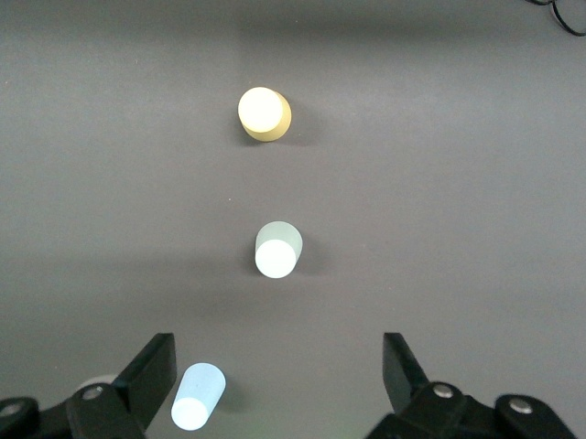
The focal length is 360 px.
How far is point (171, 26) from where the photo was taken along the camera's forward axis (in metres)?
0.52

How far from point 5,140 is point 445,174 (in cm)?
69.0

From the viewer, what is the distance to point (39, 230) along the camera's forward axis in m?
0.58

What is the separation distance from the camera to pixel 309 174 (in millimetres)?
553

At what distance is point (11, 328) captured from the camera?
609 millimetres

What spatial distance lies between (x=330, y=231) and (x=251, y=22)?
335 millimetres

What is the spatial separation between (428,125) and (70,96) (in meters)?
0.55

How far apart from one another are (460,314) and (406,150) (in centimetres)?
29.0

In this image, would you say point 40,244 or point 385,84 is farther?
point 40,244

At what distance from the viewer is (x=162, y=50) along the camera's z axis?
1.713 feet

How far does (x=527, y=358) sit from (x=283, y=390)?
1.402 ft

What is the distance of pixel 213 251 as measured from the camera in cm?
57.8

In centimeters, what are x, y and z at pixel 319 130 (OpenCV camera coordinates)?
(3.6, -13.8, 54.0)

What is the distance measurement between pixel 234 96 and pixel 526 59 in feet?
1.42

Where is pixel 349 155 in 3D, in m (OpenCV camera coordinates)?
(0.083, -0.100, 0.546)

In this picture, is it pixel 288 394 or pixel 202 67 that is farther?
pixel 288 394

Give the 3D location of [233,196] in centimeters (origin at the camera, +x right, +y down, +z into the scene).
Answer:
(-9.7, -3.9, 56.1)

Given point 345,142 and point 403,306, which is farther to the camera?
point 403,306

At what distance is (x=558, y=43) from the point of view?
512mm

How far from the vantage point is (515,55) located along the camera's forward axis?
516mm

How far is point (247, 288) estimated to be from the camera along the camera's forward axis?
1.933 ft
